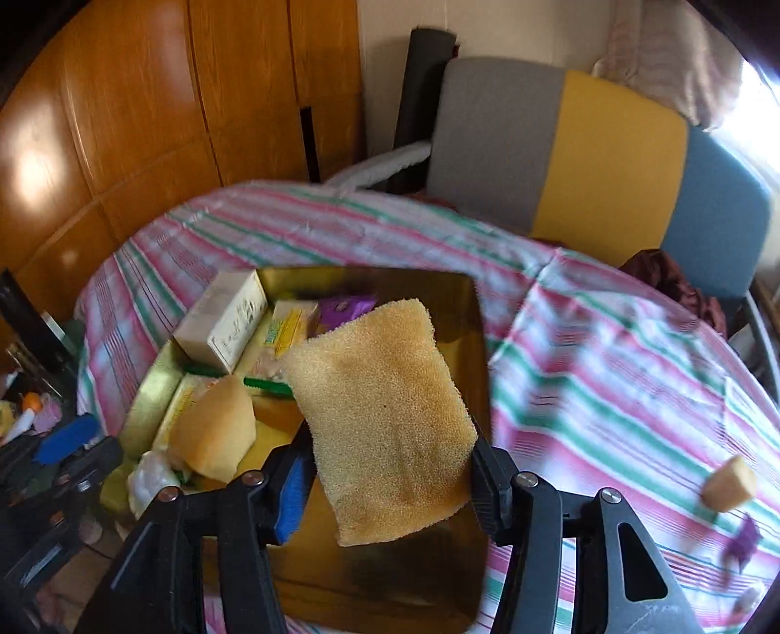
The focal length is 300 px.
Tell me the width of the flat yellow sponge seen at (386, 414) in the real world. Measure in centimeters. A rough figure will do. roughly 5 centimeters
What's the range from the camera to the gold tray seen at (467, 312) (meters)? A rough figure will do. Maybe 0.27 meters.
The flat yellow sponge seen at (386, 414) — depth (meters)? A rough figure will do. About 0.10 meters from the camera.
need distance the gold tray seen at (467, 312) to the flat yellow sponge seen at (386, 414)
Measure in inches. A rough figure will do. Around 8 inches, point to point.
